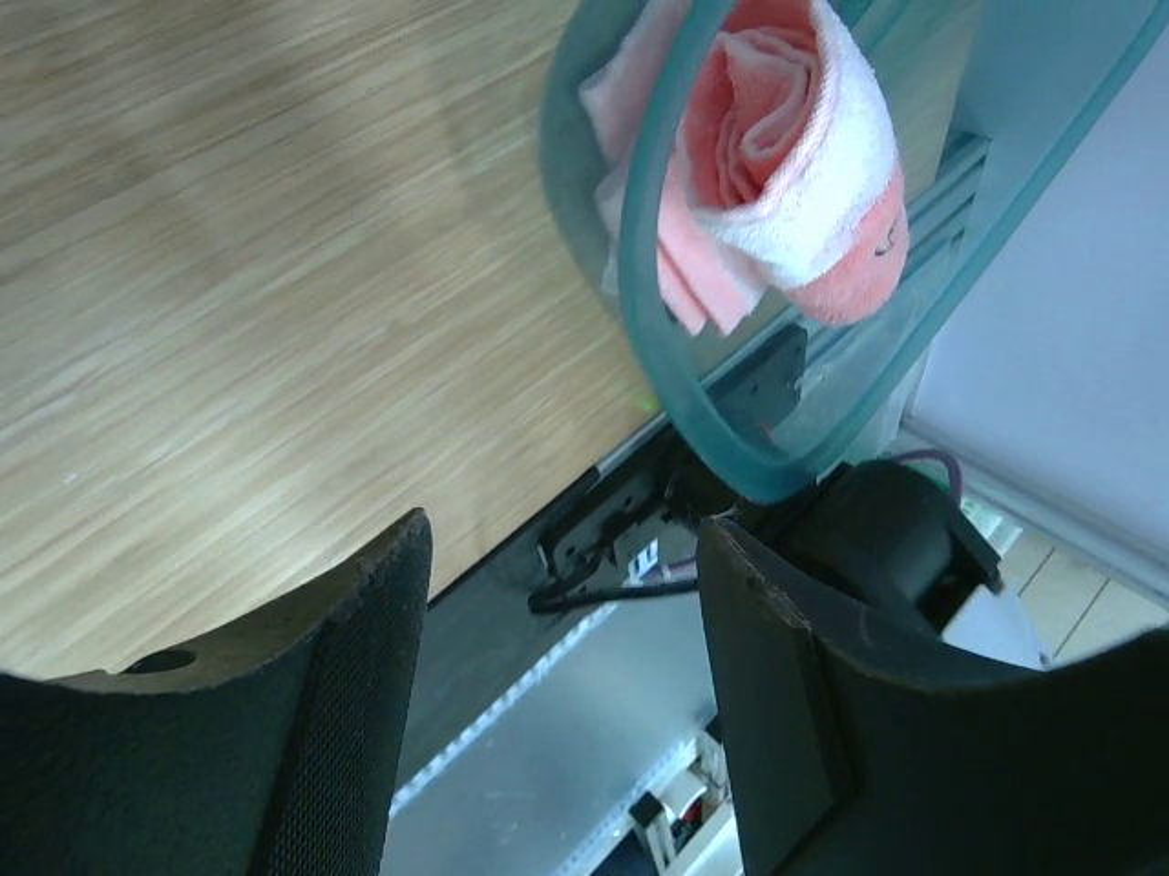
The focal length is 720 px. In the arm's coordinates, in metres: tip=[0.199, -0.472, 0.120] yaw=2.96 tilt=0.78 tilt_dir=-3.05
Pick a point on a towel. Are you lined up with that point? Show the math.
Towel: pixel (786, 183)
Spot straight below the gripper: (326, 341)
Offset right in the picture ≈ 0.115 m
Offset up in the picture ≈ 0.035 m
Picture right, in the arm's axes = (cos(yaw), sin(yaw)) = (cos(2.96), sin(2.96)) = (-0.984, 0.181)
Picture up, in the arm's axes = (-sin(yaw), cos(yaw)) = (-0.181, -0.984)
Move = offset right × picture right + offset up × picture up = 0.115 × (-0.984, 0.181) + 0.035 × (-0.181, -0.984) = (-0.119, -0.014) m
Target = tip + move = (0.199, -0.472) + (-0.119, -0.014) = (0.080, -0.486) m
Distance to move = √((-0.119)² + (-0.014)²) = 0.120 m
Lined up (within 0.02 m)? 0.120 ≥ 0.02, so no
